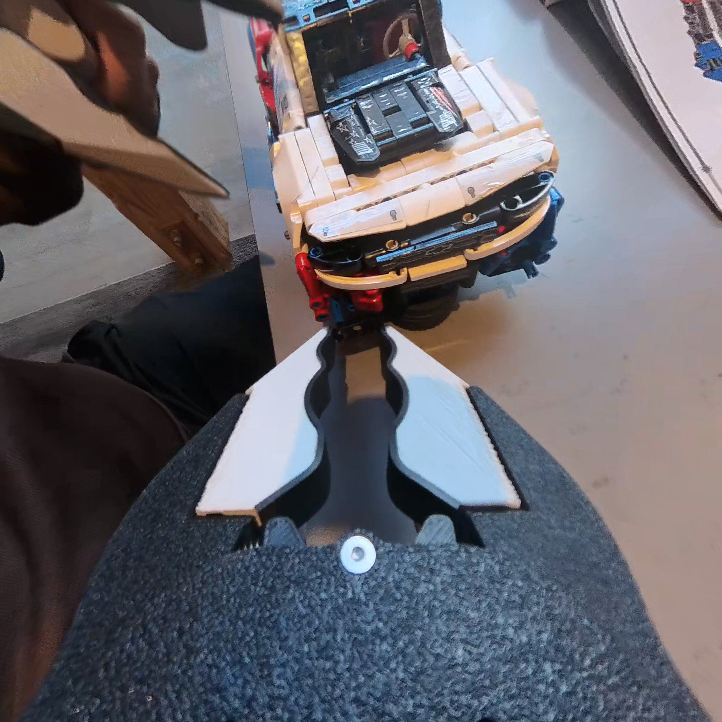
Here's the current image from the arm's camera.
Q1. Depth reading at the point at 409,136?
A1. 12.6 cm.

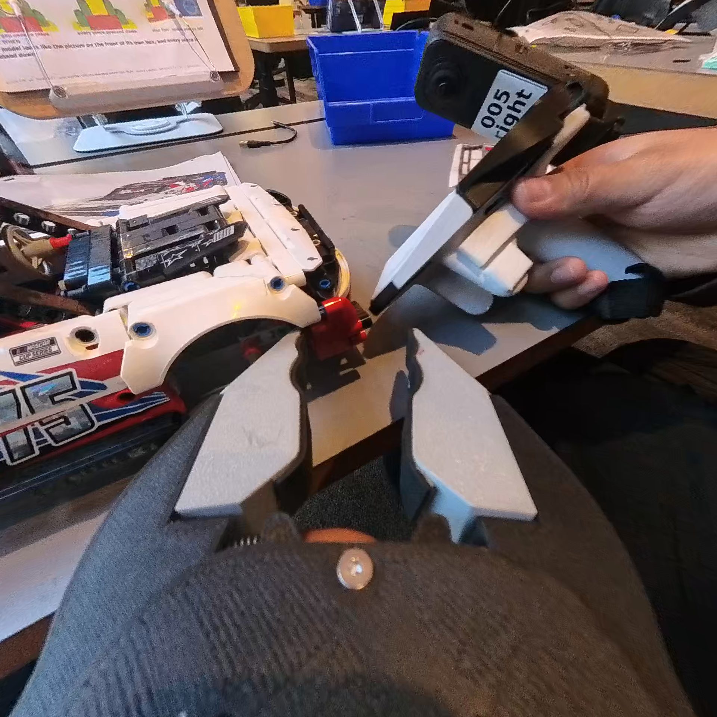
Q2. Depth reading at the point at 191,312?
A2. 10.7 cm.

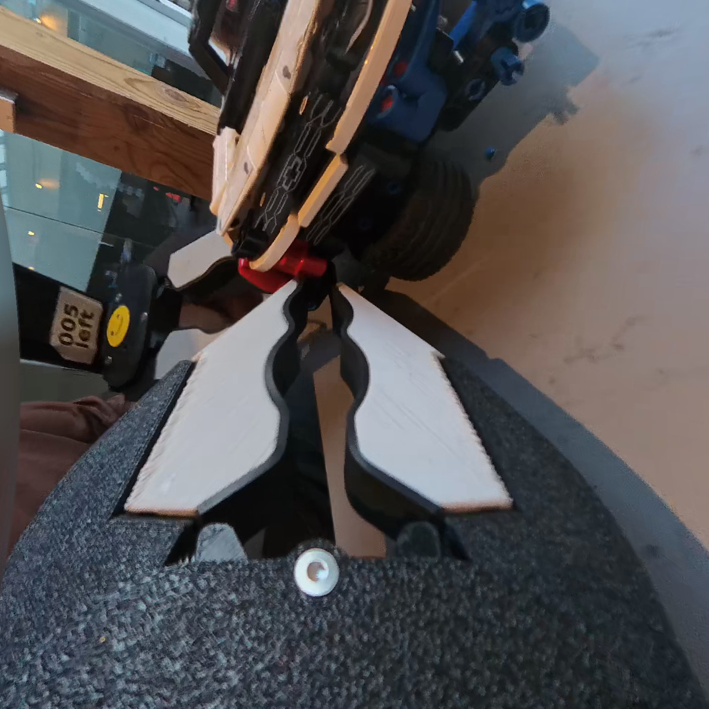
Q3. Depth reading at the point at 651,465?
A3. 8.2 cm.

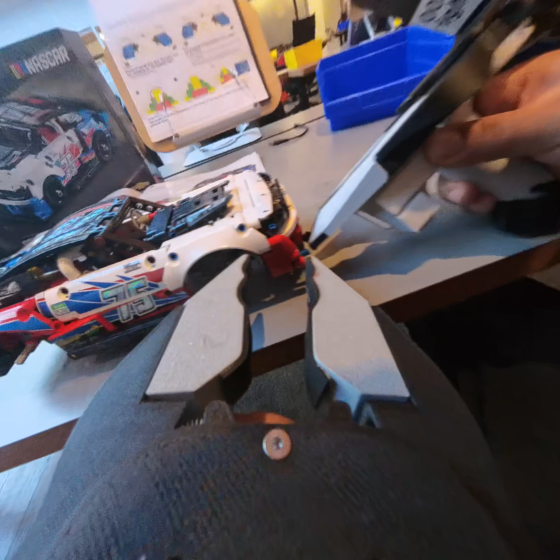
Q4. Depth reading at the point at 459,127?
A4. 12.9 cm.

